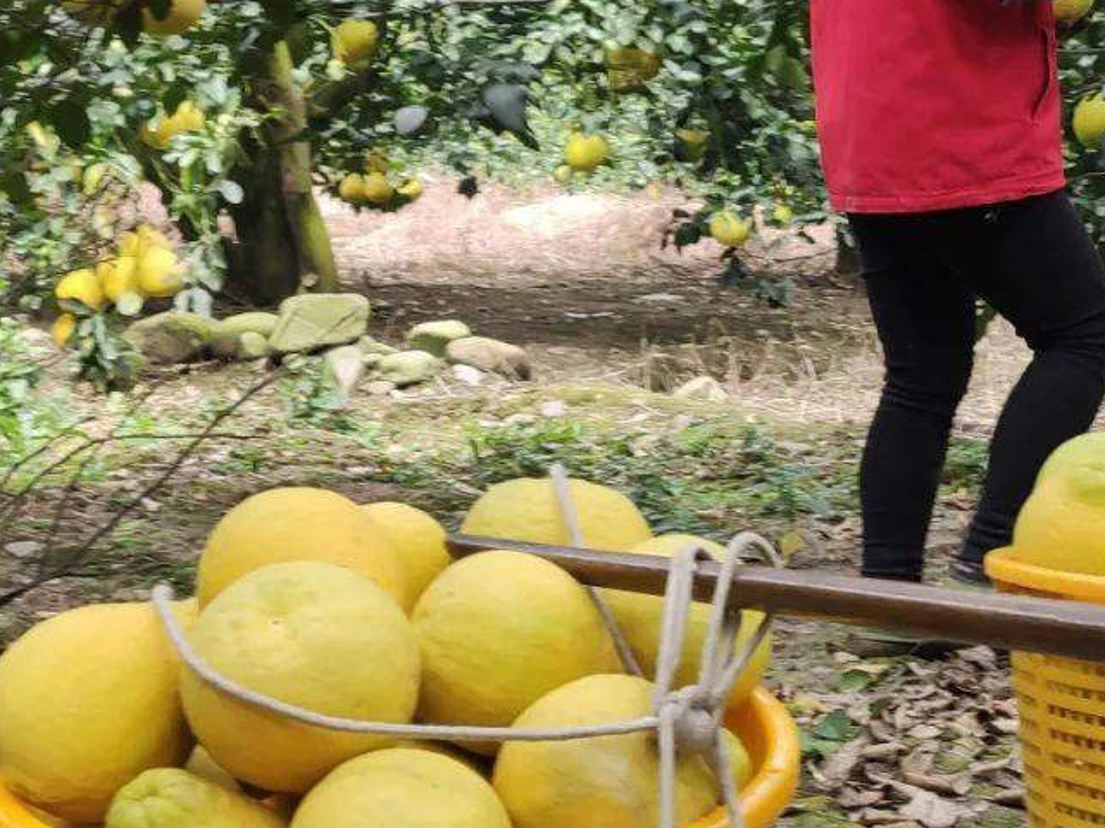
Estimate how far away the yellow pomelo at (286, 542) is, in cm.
212.1
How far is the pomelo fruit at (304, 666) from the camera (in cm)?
190.6
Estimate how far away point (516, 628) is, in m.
2.018
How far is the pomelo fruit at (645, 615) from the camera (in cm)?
212.9
